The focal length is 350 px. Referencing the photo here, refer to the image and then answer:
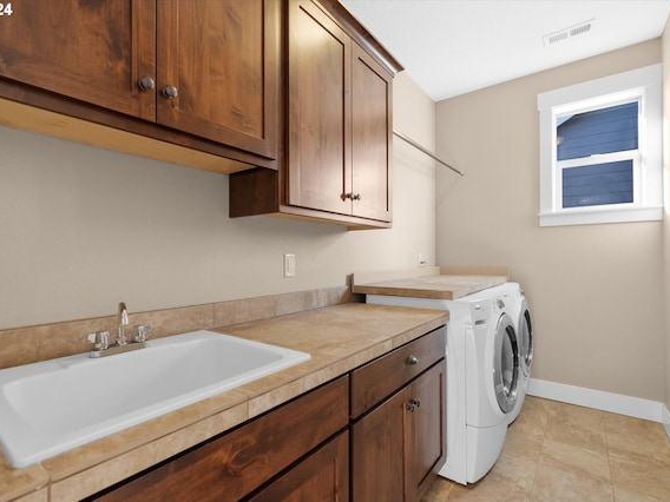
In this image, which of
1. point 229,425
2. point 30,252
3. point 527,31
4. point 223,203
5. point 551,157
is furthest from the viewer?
point 551,157

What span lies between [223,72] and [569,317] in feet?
9.81

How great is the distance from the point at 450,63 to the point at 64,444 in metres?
3.11

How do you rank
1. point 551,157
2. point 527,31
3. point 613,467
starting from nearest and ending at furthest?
point 613,467, point 527,31, point 551,157

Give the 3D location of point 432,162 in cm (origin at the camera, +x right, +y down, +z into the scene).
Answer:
(94, -86, 334)

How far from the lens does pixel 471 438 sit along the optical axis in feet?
5.54

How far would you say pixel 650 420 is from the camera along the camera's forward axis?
241cm

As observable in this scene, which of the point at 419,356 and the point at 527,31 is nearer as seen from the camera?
the point at 419,356

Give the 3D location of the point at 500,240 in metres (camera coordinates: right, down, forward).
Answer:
(1.48, -0.09, 3.07)

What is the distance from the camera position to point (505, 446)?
2.12 metres

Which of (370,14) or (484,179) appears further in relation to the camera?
(484,179)

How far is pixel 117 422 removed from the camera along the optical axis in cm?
60

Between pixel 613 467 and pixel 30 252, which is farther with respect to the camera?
pixel 613 467

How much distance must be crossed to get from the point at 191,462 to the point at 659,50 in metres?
3.62

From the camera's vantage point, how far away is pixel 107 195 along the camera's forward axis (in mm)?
1118

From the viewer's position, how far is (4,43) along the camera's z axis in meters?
0.68

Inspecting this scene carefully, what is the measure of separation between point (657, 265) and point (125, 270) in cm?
325

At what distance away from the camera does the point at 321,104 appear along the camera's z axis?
146cm

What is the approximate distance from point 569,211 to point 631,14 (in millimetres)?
1306

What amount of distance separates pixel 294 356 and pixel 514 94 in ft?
10.2

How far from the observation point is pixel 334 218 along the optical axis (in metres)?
1.58

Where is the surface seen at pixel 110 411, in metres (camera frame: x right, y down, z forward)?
(-0.62, 0.44, 0.95)

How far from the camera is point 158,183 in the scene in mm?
1250
